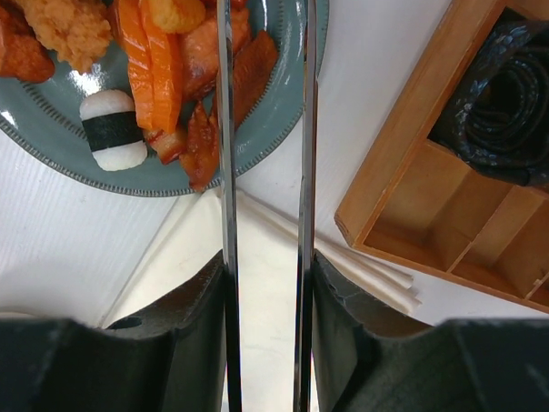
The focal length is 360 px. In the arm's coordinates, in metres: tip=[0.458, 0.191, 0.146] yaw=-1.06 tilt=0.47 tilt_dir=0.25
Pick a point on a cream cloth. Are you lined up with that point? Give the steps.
Cream cloth: at (187, 241)
Going straight down, the gripper lands at: (249, 170)
Gap right in the picture ≈ -0.049 m
Gap up in the picture ≈ -0.056 m
Picture right, in the arm's axes = (cos(yaw), sin(yaw)) = (cos(-1.06), sin(-1.06)) = (0.489, -0.872)
Picture up, in the arm's axes = (-sin(yaw), cos(yaw)) = (0.872, 0.489)
Move = gap right × picture right + gap up × picture up = -0.049 × (0.489, -0.872) + (-0.056) × (0.872, 0.489) = (-0.073, 0.015) m
Target = tip + move = (0.458, 0.191) + (-0.073, 0.015) = (0.385, 0.206) m
Length of the move = √((-0.073)² + 0.015²) = 0.075 m
Lined up (within 0.02 m)? 0.075 ≥ 0.02, so no
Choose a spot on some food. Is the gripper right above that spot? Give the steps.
Food: at (106, 112)
Going straight down, the gripper lands at: (249, 170)
Gap right in the picture ≈ -0.084 m
Gap up in the picture ≈ 0.045 m
Picture right, in the arm's axes = (cos(yaw), sin(yaw)) = (cos(-1.06), sin(-1.06)) = (0.489, -0.872)
Picture up, in the arm's axes = (-sin(yaw), cos(yaw)) = (0.872, 0.489)
Move = gap right × picture right + gap up × picture up = -0.084 × (0.489, -0.872) + 0.045 × (0.872, 0.489) = (-0.002, 0.095) m
Target = tip + move = (0.458, 0.191) + (-0.002, 0.095) = (0.456, 0.286) m
Length of the move = √((-0.002)² + 0.095²) = 0.095 m
Lined up (within 0.02 m)? 0.095 ≥ 0.02, so no
